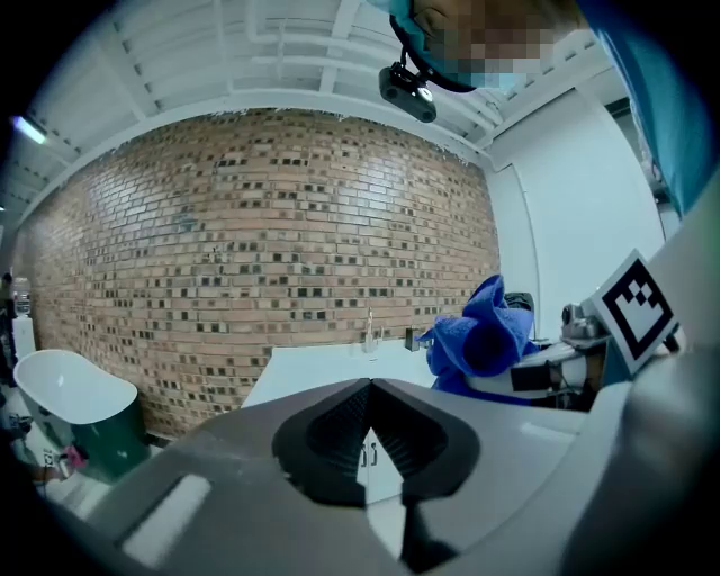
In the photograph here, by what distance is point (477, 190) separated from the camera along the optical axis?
1.285m

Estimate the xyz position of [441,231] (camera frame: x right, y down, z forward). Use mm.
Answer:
(538, -449, 1120)

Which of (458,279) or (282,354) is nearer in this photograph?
(282,354)

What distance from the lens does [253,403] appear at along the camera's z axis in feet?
1.219

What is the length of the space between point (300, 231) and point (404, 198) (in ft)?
2.301

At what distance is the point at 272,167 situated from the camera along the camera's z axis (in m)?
0.790

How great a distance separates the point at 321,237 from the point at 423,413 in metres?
0.929

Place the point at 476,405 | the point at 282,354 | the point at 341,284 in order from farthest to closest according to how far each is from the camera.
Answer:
the point at 341,284, the point at 282,354, the point at 476,405

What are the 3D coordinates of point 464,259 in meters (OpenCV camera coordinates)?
(0.747, -0.264, 1.184)

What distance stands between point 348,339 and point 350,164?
1.074 m

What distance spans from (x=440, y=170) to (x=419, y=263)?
0.867m

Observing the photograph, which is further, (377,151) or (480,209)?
(480,209)

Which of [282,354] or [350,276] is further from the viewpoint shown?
[350,276]

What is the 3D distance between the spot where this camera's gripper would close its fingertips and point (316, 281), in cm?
81.3

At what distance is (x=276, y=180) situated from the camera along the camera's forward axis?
0.800 m

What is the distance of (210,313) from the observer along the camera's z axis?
703 millimetres

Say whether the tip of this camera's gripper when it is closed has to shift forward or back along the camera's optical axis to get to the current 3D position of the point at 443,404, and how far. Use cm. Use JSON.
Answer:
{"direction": "back", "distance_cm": 4.2}

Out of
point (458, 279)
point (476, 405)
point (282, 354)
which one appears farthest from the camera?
point (458, 279)

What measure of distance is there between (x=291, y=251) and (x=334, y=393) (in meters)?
0.881

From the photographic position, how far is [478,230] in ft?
4.121

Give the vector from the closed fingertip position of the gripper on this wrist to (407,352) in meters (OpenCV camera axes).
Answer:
(0.218, 0.271, 0.778)

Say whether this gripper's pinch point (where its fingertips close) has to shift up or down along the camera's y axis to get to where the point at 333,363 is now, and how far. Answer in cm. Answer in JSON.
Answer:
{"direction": "down", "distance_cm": 25.7}

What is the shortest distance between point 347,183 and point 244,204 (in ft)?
1.975

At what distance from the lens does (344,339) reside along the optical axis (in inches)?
35.74

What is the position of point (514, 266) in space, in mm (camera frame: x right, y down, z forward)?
(1326, -248, 1227)

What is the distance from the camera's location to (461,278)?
46.10 inches

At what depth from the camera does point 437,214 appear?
111.3 centimetres
